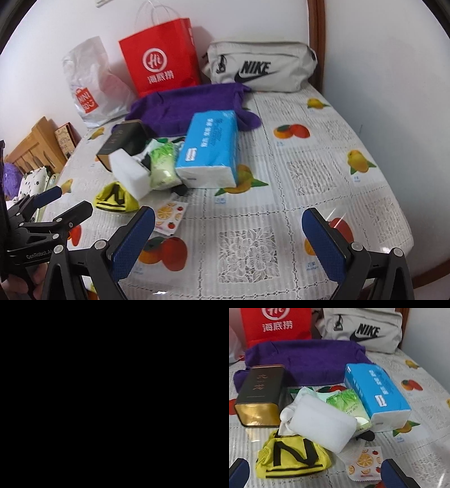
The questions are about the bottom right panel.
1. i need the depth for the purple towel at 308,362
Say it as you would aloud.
Forty-four centimetres.
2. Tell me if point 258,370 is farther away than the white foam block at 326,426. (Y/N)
Y.
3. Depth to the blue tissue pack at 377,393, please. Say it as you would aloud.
Twenty-eight centimetres.
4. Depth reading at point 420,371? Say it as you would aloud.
Fifty-four centimetres.
